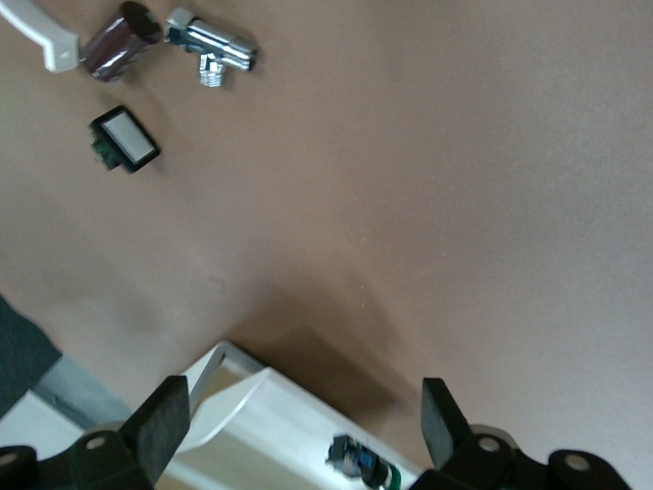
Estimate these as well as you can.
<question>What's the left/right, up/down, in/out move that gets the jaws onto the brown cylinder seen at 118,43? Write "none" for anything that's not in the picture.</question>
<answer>0.137 m to the left, 0.196 m up, 0.126 m forward</answer>
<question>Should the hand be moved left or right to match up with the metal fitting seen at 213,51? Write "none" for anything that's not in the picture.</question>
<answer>left</answer>
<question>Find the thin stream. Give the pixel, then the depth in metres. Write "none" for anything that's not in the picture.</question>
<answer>none</answer>
